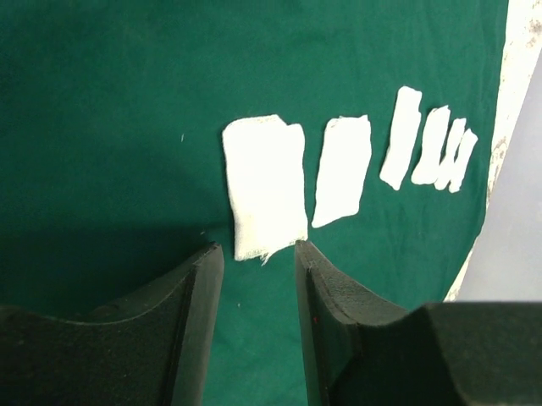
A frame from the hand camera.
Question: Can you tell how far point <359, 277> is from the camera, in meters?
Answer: Roughly 0.282 meters

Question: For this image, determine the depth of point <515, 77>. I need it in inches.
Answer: Roughly 19.5 inches

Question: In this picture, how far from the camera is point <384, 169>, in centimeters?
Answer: Roughly 25.3 centimeters

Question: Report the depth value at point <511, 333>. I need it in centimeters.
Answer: Roughly 3.1 centimeters

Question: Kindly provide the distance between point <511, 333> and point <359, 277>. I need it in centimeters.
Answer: Roughly 25.9 centimeters

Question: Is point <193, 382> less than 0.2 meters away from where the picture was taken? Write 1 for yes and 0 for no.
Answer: 1

